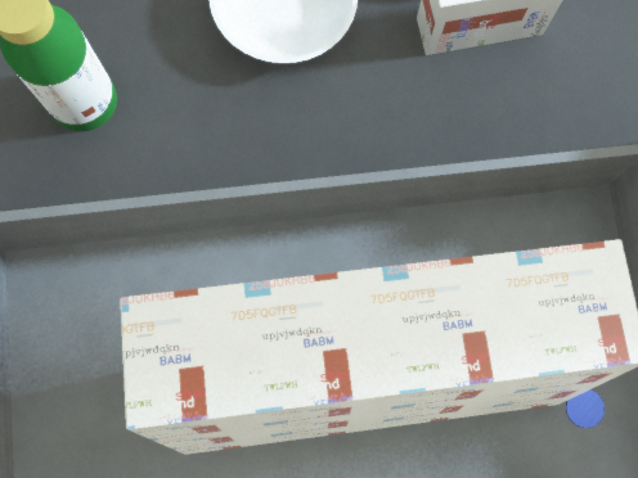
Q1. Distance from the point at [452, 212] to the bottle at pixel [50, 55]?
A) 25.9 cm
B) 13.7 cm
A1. A) 25.9 cm

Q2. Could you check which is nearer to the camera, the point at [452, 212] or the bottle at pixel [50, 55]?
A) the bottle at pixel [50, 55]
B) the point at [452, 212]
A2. A) the bottle at pixel [50, 55]

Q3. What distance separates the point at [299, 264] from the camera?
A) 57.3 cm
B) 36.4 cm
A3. A) 57.3 cm

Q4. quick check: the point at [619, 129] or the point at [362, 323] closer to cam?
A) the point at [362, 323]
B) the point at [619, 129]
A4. A) the point at [362, 323]

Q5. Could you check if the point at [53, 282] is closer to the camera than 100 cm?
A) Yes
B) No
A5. A) Yes

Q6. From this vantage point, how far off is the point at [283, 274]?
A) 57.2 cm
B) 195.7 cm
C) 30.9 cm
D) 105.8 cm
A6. A) 57.2 cm

